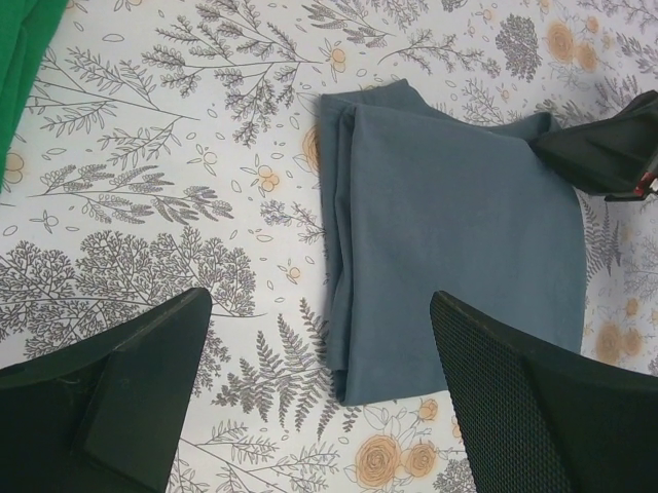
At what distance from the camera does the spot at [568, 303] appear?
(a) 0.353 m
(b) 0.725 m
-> a
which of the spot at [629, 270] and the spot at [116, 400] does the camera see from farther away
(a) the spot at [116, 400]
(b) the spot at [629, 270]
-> b
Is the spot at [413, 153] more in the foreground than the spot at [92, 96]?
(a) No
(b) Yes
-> a
